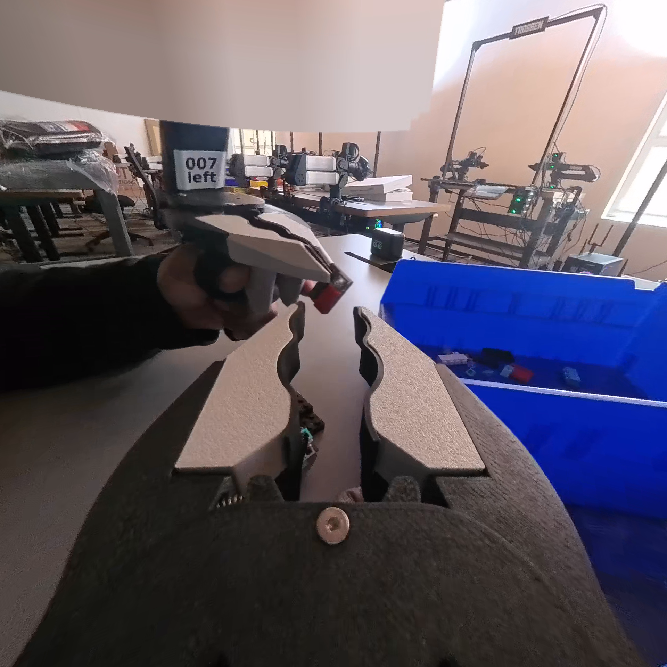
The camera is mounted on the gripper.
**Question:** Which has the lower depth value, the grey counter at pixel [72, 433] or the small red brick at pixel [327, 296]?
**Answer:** It's the small red brick.

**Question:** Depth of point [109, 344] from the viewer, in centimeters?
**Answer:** About 24.8 cm.

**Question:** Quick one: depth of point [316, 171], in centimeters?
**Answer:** 129.7 cm or so.

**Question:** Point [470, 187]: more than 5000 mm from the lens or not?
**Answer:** no

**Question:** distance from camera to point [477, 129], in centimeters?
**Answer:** 335.7 cm or so.

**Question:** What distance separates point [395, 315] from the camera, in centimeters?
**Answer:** 33.4 cm from the camera.

